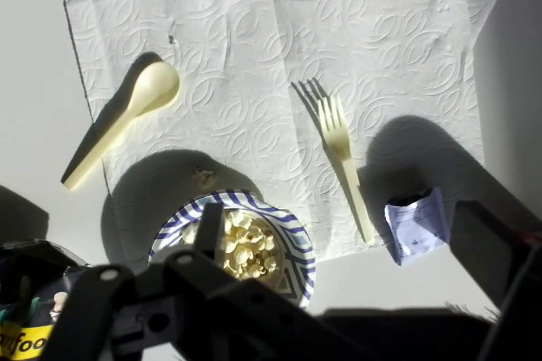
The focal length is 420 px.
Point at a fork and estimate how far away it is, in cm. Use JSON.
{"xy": [347, 166], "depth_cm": 39.9}
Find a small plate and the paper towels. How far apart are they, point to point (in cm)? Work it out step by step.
Small plate: at (296, 240), depth ≈ 37.5 cm
Paper towels: at (396, 49), depth ≈ 39.7 cm
Difference across the image ≈ 19.9 cm
Depth difference = 39.7 - 37.5 = 2.2 cm
Straight-line distance = √(difference across the image² + depth difference²) = √(19.9² + 2.2²) = 20.0 cm
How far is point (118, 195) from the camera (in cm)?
39.3
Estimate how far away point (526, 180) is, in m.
0.424
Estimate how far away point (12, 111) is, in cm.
37.9
